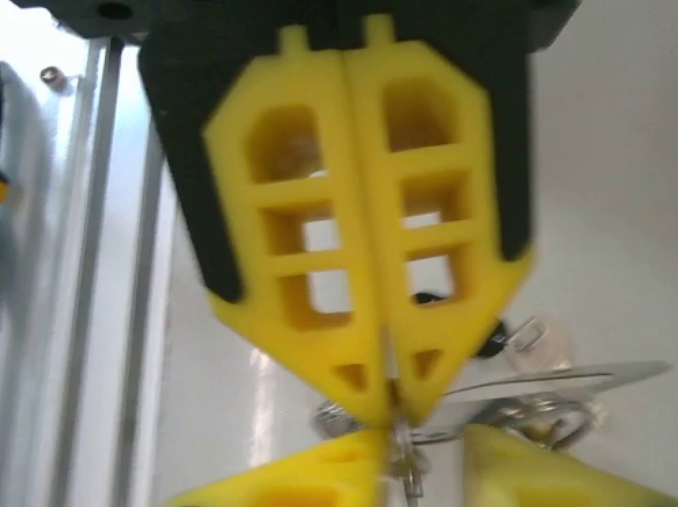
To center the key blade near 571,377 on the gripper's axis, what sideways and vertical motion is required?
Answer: right 64 mm, down 77 mm
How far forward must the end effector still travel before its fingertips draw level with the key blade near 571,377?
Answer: ~116 mm
